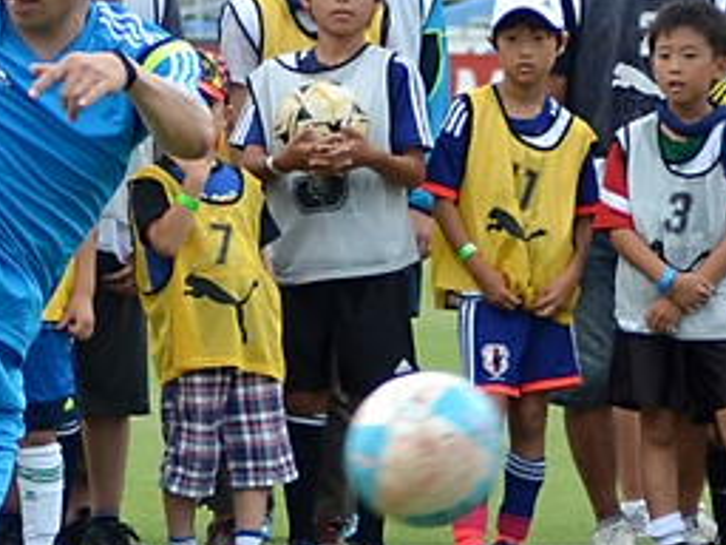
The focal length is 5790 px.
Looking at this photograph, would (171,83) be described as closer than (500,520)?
Yes

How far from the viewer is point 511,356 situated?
2001cm

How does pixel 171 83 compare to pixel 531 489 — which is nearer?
pixel 171 83

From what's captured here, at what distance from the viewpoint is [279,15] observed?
67.7 feet

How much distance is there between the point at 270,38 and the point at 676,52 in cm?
171

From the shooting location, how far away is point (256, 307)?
1971cm

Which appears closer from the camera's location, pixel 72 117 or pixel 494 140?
pixel 72 117

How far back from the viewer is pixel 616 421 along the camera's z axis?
2178 centimetres

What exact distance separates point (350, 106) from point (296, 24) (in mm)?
1163

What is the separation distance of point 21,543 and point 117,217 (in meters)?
1.32

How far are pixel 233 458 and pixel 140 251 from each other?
2.58ft

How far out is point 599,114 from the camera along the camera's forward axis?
21.2 metres

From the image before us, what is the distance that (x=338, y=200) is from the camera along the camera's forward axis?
19913mm

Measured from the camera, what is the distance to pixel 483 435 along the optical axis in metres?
14.7

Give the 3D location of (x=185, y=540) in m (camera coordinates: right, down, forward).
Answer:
(-0.61, 0.93, 20.05)

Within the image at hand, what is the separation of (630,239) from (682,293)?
35 cm

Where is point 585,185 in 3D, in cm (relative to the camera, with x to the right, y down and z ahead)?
(78, -30, 2025)

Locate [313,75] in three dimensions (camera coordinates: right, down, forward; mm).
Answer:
(-171, -681, 20028)

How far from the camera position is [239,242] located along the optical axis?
19760mm

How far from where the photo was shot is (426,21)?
21.2 meters

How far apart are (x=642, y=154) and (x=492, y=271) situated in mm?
660
